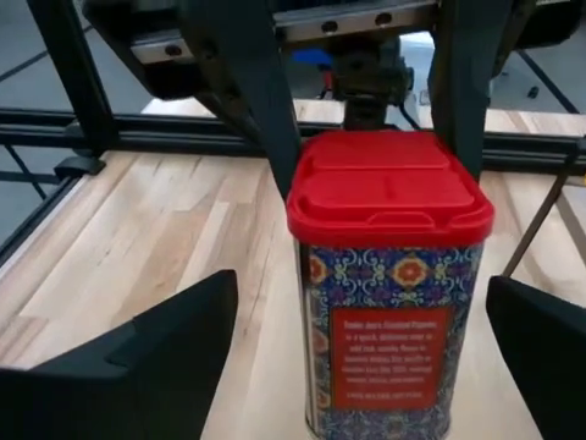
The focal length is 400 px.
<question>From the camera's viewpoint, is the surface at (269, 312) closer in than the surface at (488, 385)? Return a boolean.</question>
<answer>False</answer>
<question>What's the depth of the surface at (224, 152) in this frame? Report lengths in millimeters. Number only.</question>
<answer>555</answer>
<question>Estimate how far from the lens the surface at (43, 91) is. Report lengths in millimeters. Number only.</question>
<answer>2538</answer>
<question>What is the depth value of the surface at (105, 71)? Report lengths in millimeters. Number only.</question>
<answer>2709</answer>
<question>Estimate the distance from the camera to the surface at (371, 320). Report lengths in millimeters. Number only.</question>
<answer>93</answer>
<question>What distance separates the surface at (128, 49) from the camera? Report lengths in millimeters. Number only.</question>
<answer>152</answer>
